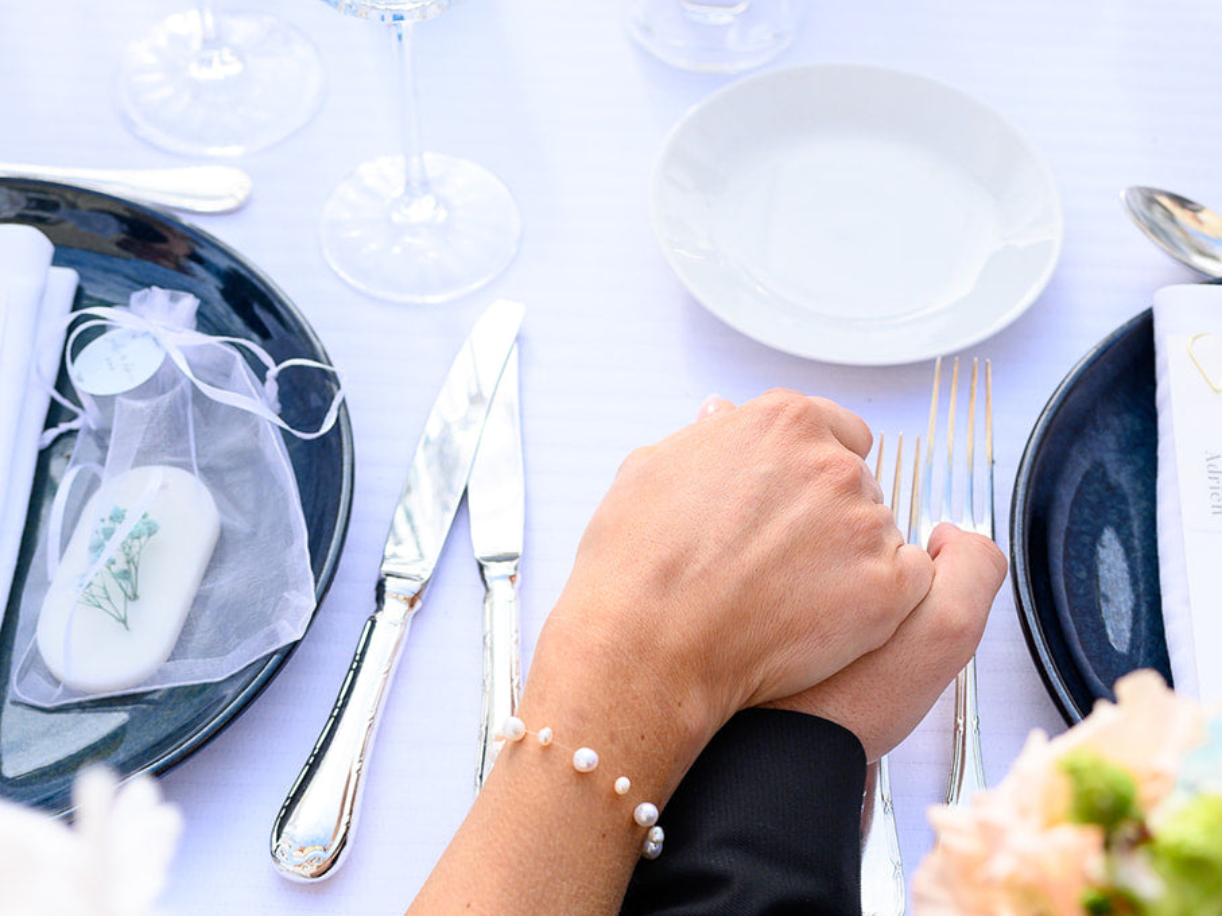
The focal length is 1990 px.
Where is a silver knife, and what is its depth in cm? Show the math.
Location: (395, 606)
Endpoints: (297, 874), (503, 301)
Size in pixels = √((503 - 297)² + (874 - 301)²) = 609 px
Actual size ≈ 20.7 cm
Depth = focal length · actual size / size in pixels = 1990 · 20.7 / 609 = 67.6 cm
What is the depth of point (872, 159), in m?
0.81
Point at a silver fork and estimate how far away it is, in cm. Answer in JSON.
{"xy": [879, 781], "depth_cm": 65.9}
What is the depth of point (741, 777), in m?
0.63
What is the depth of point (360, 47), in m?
0.85
